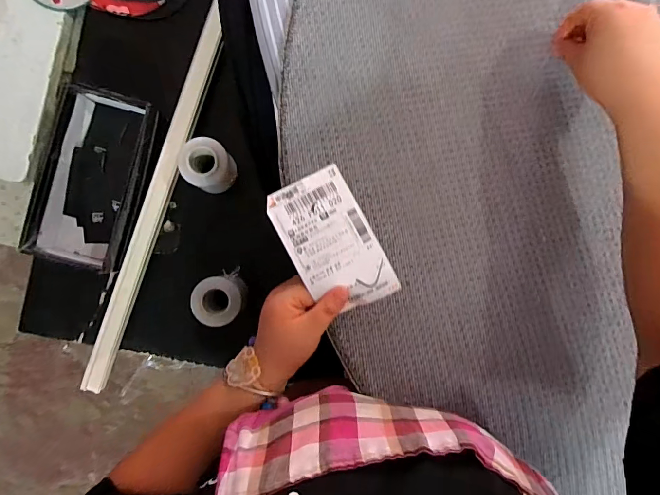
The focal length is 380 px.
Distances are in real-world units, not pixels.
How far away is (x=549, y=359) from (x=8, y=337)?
155.6cm

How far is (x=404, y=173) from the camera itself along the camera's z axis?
0.360 meters

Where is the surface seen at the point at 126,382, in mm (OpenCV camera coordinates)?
(-657, 436, 1250)

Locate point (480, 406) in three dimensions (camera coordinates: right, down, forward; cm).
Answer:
(13.7, 14.4, 34.9)

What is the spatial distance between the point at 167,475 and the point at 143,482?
0.019 meters

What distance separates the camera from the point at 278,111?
35.8cm

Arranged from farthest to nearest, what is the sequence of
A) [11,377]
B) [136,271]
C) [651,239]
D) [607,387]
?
[11,377], [136,271], [607,387], [651,239]

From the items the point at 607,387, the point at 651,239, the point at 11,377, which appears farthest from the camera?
the point at 11,377

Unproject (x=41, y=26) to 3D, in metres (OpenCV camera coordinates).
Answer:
(-0.393, -0.301, 0.524)

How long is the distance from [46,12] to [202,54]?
0.743ft

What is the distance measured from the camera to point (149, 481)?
12.90 inches

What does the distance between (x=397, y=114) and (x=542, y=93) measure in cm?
14.1

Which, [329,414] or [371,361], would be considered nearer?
[329,414]

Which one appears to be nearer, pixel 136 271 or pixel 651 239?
pixel 651 239

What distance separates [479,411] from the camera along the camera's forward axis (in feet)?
1.142

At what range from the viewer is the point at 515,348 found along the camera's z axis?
0.351 metres

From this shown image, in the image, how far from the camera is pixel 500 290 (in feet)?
1.165

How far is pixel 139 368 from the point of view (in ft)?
4.095

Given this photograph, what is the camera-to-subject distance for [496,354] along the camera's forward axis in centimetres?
35.0

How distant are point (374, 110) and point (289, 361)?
243 mm

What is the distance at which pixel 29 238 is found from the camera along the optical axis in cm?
47.1

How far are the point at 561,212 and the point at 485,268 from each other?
0.092 metres
